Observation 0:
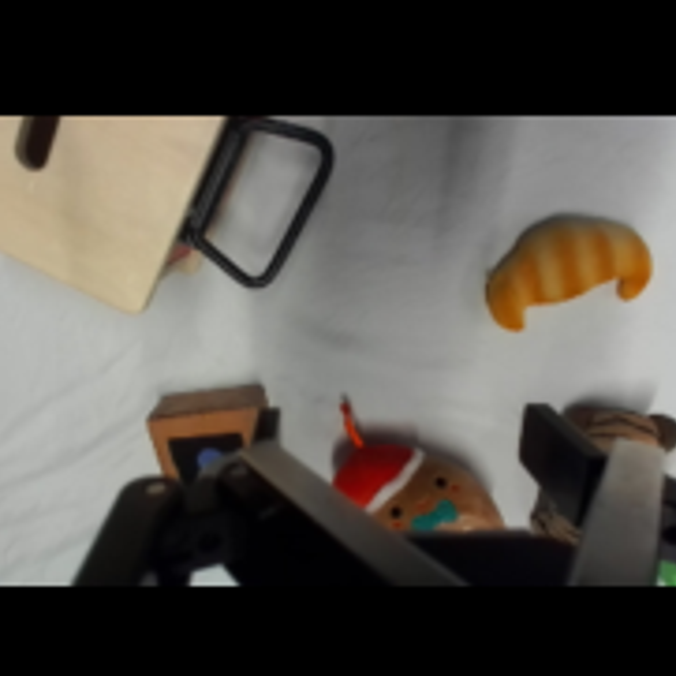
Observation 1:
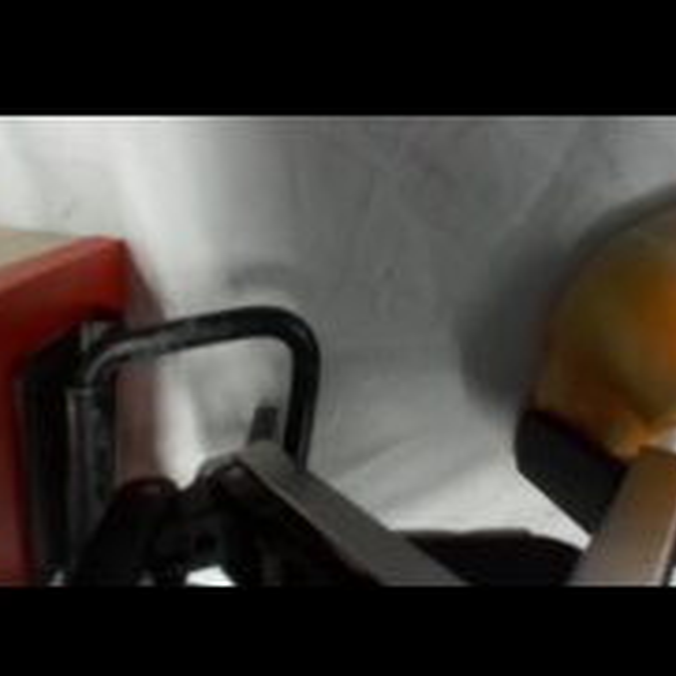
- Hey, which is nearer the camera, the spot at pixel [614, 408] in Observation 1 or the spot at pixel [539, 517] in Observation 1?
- The spot at pixel [614, 408] in Observation 1.
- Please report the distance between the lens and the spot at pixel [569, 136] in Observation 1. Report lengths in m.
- 0.126m.
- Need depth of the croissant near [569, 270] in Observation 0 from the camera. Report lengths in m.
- 0.322m.
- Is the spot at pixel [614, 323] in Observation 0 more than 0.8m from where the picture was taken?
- No.
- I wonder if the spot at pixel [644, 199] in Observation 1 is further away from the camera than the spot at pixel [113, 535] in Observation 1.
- Yes.
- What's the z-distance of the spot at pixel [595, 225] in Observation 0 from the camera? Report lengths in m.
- 0.324m.
